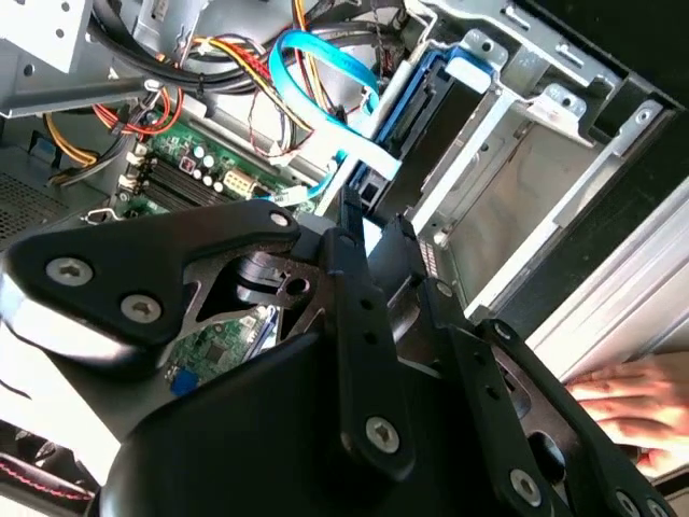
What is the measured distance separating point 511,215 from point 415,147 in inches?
4.24

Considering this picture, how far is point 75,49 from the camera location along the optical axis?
0.164 metres

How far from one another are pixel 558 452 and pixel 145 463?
85 mm

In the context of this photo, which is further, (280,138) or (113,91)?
(280,138)

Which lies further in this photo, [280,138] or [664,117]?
[280,138]

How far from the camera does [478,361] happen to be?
0.309 feet

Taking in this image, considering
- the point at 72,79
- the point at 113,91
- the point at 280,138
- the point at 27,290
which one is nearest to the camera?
the point at 27,290

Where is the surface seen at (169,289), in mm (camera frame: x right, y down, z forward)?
(-31, 6, 75)

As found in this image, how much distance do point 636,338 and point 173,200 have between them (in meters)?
0.408

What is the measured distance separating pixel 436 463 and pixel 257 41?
0.306m

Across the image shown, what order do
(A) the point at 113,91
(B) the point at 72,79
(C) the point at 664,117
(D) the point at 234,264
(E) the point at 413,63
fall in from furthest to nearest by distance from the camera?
(A) the point at 113,91 → (B) the point at 72,79 → (E) the point at 413,63 → (C) the point at 664,117 → (D) the point at 234,264

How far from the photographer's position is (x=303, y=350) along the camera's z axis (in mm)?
83

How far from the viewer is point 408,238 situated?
14.6 cm

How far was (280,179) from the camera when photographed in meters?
0.334

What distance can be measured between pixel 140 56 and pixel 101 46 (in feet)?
0.071

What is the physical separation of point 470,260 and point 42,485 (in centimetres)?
32.7

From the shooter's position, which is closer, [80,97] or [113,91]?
[80,97]

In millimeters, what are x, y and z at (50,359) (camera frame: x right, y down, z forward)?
(-46, 16, 66)

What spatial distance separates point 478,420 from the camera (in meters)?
0.076

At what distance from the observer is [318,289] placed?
10.5 centimetres

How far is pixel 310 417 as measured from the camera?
71mm

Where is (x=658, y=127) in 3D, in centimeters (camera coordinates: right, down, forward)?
(10.8, -4.4, 14.4)

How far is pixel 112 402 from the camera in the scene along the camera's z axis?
0.214ft
